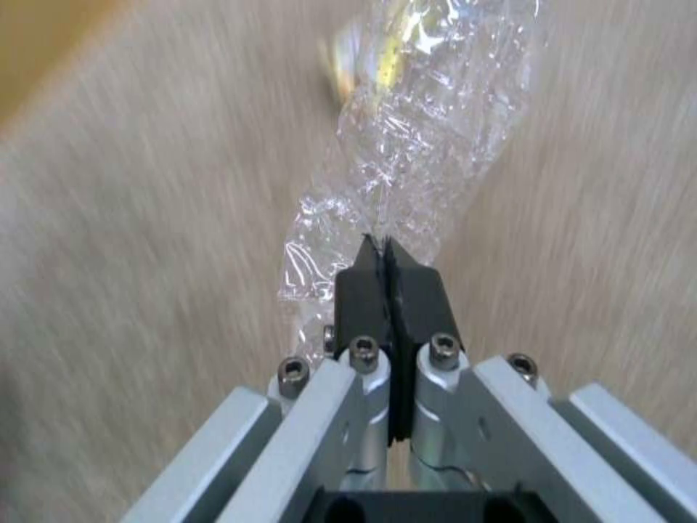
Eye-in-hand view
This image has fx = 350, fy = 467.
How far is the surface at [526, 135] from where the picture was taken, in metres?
0.24 metres

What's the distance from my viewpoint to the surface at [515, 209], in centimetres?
22 centimetres

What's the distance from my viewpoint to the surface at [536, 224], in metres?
0.22 metres

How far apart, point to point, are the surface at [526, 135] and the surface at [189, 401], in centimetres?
26 centimetres

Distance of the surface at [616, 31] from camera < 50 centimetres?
Yes

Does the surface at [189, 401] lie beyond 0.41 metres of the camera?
No

